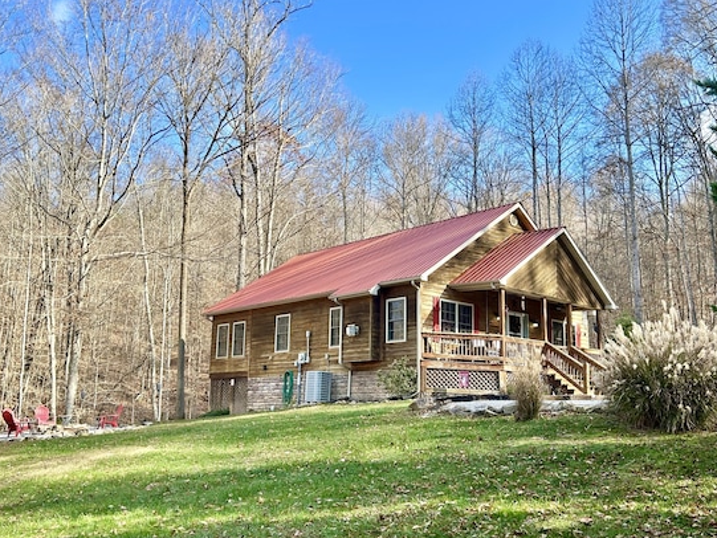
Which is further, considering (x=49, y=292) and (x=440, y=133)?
(x=440, y=133)

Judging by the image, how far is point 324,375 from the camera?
20.7 metres

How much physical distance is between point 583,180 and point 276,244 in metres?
17.8

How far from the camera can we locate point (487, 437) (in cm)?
1027

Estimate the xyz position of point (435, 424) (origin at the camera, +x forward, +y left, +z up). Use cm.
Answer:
(1206, -141, -286)

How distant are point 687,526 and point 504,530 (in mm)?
1634

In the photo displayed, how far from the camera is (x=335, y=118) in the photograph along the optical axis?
3553cm

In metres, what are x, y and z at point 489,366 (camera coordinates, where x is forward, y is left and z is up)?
(18.43, -3.68, -2.73)

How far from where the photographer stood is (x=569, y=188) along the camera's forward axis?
3930 cm

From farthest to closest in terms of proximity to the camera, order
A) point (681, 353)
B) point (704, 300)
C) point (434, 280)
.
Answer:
point (704, 300) → point (434, 280) → point (681, 353)

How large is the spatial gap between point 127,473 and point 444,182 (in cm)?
3013

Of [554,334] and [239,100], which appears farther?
[239,100]

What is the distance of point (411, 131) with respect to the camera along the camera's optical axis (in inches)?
1508

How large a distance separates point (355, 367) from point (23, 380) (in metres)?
11.7

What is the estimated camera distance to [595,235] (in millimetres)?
41060

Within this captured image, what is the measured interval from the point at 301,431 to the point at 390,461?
166 inches

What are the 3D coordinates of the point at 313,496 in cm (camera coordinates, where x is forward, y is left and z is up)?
(778, 54, -270)

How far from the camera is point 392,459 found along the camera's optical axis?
9389 mm

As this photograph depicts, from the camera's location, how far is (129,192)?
22.2m

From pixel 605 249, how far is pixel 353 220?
15252 millimetres

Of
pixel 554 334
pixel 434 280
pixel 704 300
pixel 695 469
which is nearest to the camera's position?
pixel 695 469

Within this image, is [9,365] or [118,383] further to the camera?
[118,383]

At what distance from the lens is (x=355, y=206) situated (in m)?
40.0
